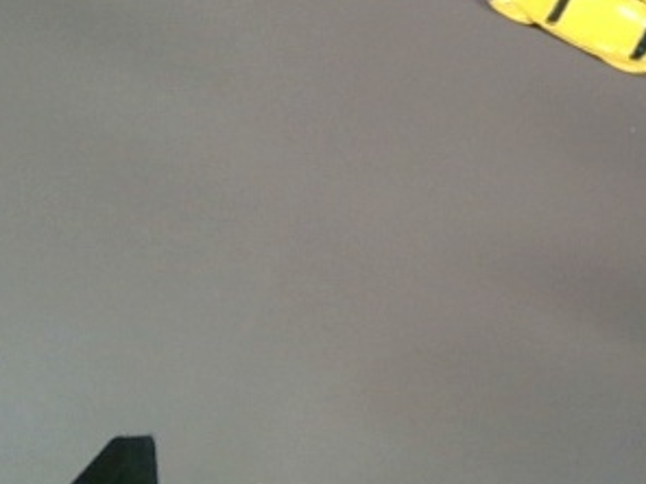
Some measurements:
Compute the depth of the small yellow car near [585, 5] in camera coordinates.
=> 41.2 centimetres or so.
Can you see whether the spot at [599, 29] or the spot at [511, 480] is farther from the camera?
=> The spot at [511, 480] sits farther back.
I need the actual distance from the small yellow car near [585, 5] to the spot at [511, 480], not the on-screen one.
=> It's about 33.5 centimetres.
In this picture, how far from the camera is the spot at [110, 230]?
=> 56.7 centimetres.
how far away is the spot at [73, 293] from the camera in this shot
=> The spot at [73, 293] sits about 59.3 centimetres away.
In the actual world, the spot at [73, 293] is how far from the spot at [14, 424]?
=> Roughly 12.1 centimetres in a straight line.
How much distance separates the camera from the spot at [14, 424]?
=> It's roughly 65.0 centimetres from the lens.
Can you tell if the spot at [136, 162] is more than 83 centimetres away from the camera? (Y/N)
=> N
